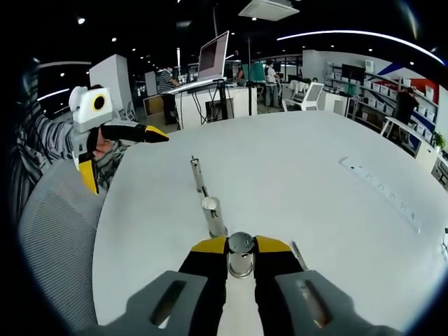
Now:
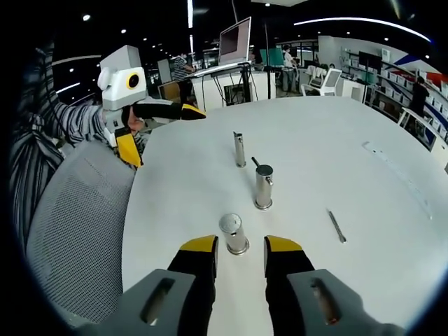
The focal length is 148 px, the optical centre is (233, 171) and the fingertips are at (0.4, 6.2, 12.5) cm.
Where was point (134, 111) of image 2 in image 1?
[102, 132]
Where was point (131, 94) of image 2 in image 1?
[97, 116]
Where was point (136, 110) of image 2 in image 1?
[103, 132]
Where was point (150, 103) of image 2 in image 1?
[116, 125]
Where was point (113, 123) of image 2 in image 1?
[79, 147]
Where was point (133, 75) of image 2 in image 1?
[98, 97]
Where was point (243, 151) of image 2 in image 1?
[201, 175]
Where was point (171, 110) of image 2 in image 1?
[135, 132]
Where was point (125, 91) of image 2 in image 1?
[91, 113]
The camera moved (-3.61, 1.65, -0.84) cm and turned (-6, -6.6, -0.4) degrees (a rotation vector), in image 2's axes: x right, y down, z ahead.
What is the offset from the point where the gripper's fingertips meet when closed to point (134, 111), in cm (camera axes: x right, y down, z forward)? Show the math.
In image 1: (102, 132)
Lens distortion: too large to triangulate
Depth by eye ≈ 19.4 cm
Right of the camera ≈ -16.5 cm
Down from the camera ≈ -10.1 cm
Offset = (right, down, depth) − fingertips = (-16.5, -10.1, 19.4) − (0.4, 6.2, 12.5) = (-16.9, -16.3, 6.9) cm
Between the fingers? no
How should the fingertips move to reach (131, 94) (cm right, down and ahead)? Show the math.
In image 1: (97, 116)
Lens distortion: too large to triangulate
Depth by eye ≈ 16.4 cm
Right of the camera ≈ -15.6 cm
Down from the camera ≈ -11.7 cm
Offset = (right, down, depth) − fingertips = (-15.6, -11.7, 16.4) − (0.4, 6.2, 12.5) = (-16.0, -17.9, 3.9) cm
Between the fingers? no
